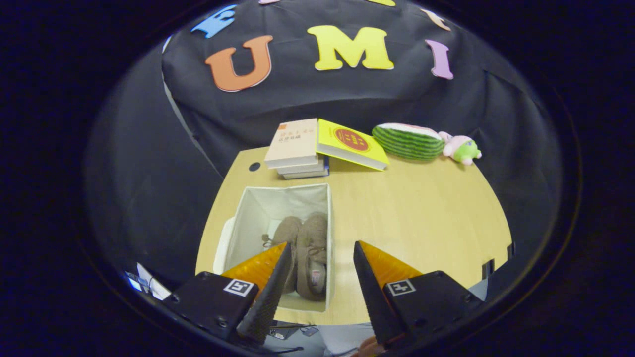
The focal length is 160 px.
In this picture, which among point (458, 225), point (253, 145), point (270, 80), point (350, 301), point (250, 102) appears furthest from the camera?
point (253, 145)

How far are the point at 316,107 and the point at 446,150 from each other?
24.65 inches

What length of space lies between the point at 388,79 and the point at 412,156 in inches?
17.26

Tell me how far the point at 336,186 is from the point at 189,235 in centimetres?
84.3

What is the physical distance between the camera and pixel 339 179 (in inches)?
21.93

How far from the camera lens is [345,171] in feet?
1.916

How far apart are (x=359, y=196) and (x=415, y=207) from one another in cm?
18.8

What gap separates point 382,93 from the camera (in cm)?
61.6

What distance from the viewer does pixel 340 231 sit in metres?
0.426

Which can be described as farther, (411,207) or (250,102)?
(250,102)

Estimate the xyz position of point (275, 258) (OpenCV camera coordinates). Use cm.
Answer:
(-3.9, 6.9, 11.6)

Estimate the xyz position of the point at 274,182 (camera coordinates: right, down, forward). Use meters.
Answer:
(-0.178, -0.010, 0.576)

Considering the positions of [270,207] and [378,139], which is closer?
[270,207]

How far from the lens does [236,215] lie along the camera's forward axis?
0.288 meters

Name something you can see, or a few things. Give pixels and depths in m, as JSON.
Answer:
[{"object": "yellow book", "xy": [352, 144], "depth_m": 0.529}, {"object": "watermelon plush", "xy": [407, 141], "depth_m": 0.513}, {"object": "white fabric storage box", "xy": [258, 208], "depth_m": 0.384}]

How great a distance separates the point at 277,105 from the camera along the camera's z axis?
0.642 m

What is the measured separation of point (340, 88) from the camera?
1.967ft

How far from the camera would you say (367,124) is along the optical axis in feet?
2.464
